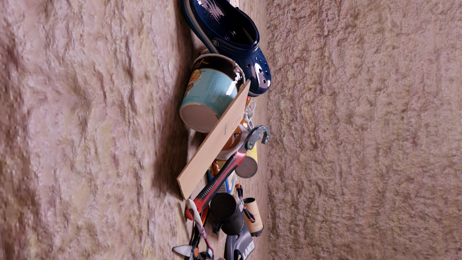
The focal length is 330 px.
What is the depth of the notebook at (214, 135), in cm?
59.0
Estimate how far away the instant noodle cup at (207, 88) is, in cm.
61.5
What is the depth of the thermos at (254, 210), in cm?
133.6
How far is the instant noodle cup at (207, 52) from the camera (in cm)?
76.0
